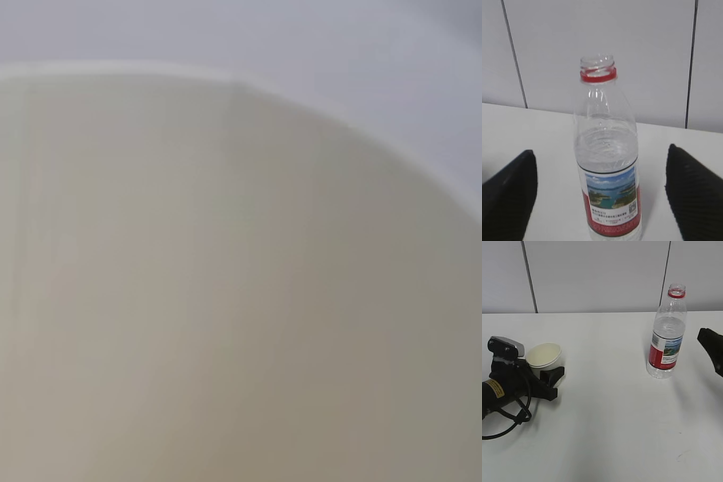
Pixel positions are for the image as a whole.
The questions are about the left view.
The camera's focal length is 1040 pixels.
Q: the depth at the paper cup seen at <141, 449>? Give it in inches. Roughly is fine. Just the number.
A: 5
Q: How far is the surface at <311, 287> from me, looking through this camera? Give it in inches. Roughly is fine. Just the number.
A: 4
Q: Need depth of the surface at <41, 26> from the camera. Give it in inches. Roughly is fine. Just the number.
A: 12
Q: From where this photo was taken, how far away is the surface at <155, 181>? Give it in inches. Roughly is fine. Just the number.
A: 4
